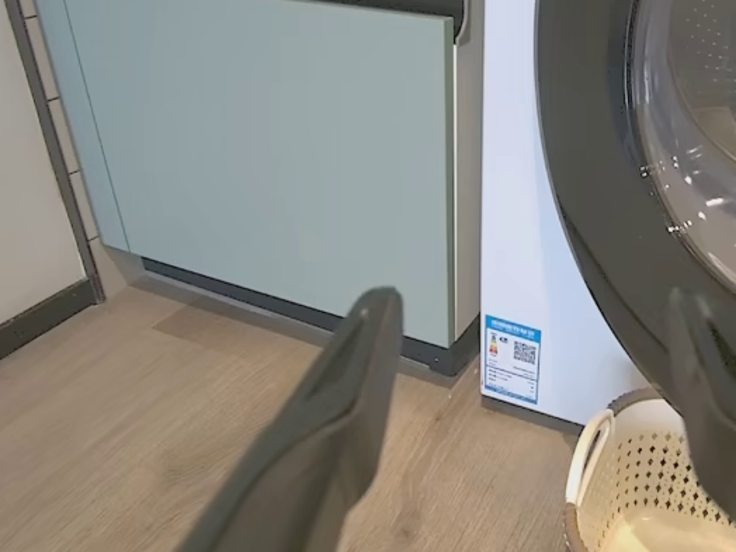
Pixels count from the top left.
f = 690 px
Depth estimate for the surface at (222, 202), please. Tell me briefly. 909 mm.
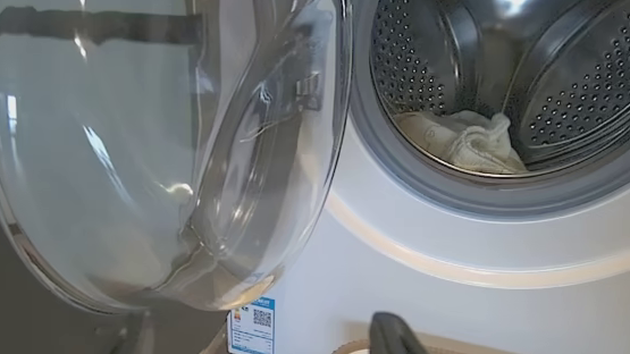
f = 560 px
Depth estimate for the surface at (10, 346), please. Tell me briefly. 258 mm.
